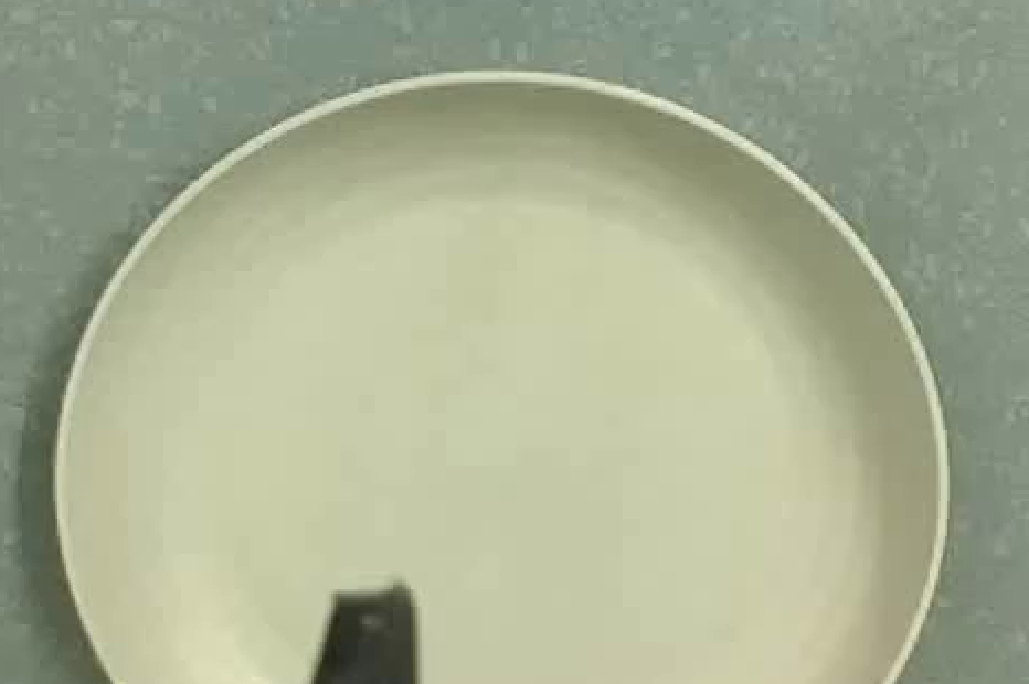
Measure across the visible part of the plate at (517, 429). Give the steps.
Real size ≈ 25.3 cm
Edges: (99, 296), (917, 642)
Size in the image = √((917 - 99)² + (642 - 296)²) = 888 px
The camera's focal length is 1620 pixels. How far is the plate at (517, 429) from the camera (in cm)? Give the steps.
Depth = focal length × real size / size in the image = 1620 × 25.3 / 888 = 46.2 cm
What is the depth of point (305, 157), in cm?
44.9
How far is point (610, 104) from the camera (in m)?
0.441
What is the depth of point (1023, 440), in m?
0.485
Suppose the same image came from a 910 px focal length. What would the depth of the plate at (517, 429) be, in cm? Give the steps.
Depth = focal length × real size / size in the image = 910 × 25.3 / 888 = 25.9 cm
